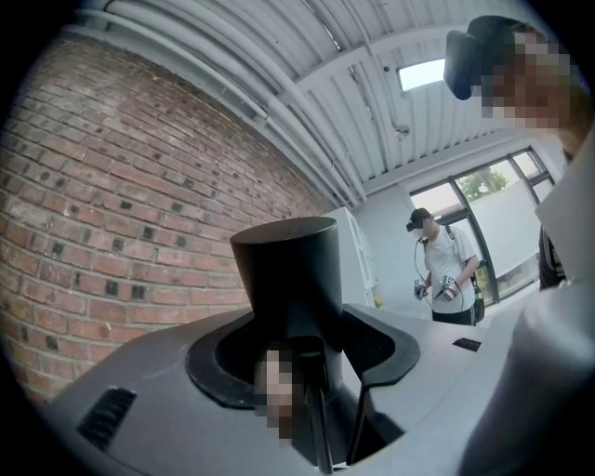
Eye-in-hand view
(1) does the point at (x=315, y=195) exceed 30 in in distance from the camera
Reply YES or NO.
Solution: YES
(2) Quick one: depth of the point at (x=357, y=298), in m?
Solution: Approximately 0.843 m
